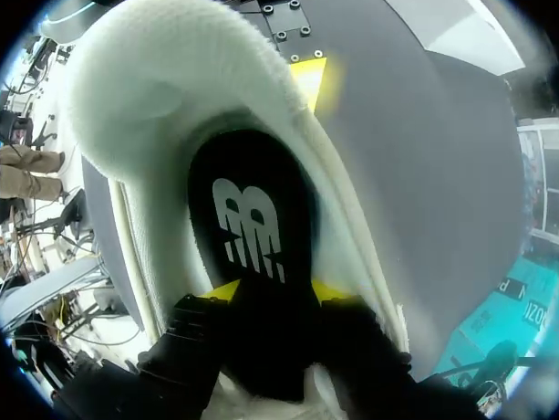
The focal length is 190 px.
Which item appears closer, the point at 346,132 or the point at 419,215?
the point at 346,132

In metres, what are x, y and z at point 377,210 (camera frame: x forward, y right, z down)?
(0.122, 0.069, 0.000)

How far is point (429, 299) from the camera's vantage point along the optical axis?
0.464 ft

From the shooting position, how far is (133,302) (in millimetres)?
143

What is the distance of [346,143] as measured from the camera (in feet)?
0.335

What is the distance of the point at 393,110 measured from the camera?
3.43 inches

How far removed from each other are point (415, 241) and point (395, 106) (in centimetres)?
10.7

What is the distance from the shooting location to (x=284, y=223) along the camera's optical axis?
0.074 metres

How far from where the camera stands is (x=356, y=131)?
0.320ft

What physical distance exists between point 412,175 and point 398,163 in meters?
0.015

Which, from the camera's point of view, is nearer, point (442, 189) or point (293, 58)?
point (293, 58)

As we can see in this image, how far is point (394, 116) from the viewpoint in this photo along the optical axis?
89 mm

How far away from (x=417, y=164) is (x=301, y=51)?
0.100m

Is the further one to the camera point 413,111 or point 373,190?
point 373,190

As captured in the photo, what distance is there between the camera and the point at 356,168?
11.0 cm

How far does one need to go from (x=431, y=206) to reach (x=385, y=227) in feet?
0.146

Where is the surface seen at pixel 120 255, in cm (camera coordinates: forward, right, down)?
(13.5, -15.3, 4.4)
